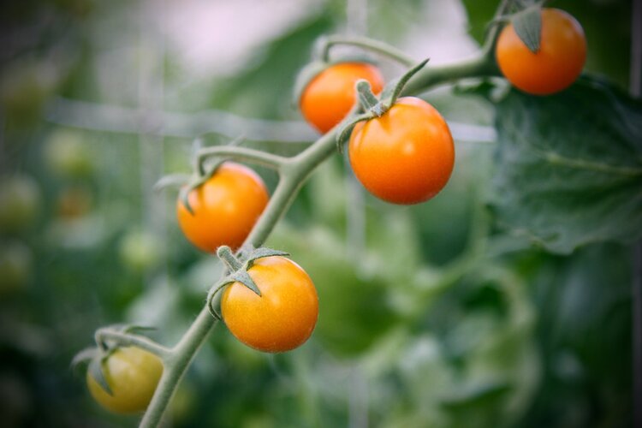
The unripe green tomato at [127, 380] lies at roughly 0.254 meters from the camera.
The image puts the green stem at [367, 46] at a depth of 0.272 meters.
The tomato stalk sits 0.250 meters from the camera.
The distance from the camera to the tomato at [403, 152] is 0.229 meters.
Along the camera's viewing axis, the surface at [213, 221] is 0.264 meters out.
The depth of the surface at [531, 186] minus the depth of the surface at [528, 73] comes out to 0.047 meters.
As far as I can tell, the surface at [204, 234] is 0.268 meters from the camera.
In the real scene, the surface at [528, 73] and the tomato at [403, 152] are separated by 0.050 meters, point to point.
